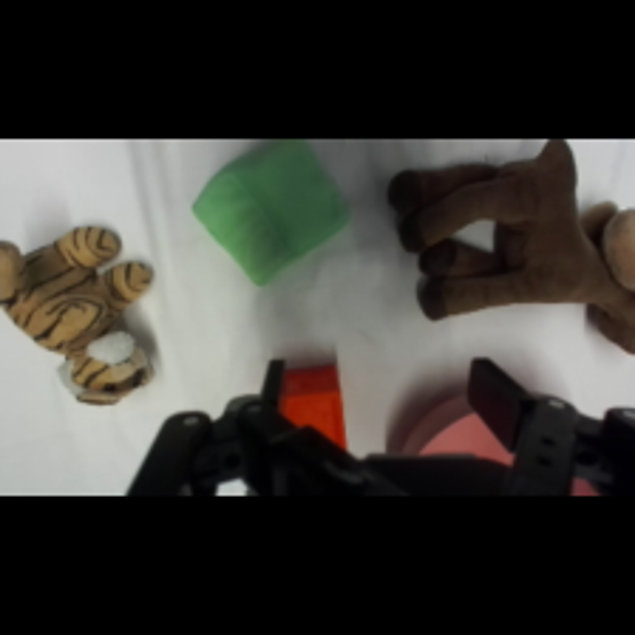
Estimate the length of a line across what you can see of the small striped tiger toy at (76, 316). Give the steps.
Physical span ~ 12.2 cm
Edges: (76, 231), (76, 392)
Apparent span = 392 - 231 = 161 px
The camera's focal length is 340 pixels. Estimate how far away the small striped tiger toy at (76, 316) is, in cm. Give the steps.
Distance from the camera = focal length * physical span / apparent span = 340 * 12.2 / 161 = 25.8 cm
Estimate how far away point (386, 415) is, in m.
0.33
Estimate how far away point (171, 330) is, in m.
0.30
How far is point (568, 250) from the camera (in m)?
0.23
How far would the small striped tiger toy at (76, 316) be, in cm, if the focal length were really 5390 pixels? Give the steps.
Distance from the camera = focal length * physical span / apparent span = 5390 * 12.2 / 161 = 408.4 cm
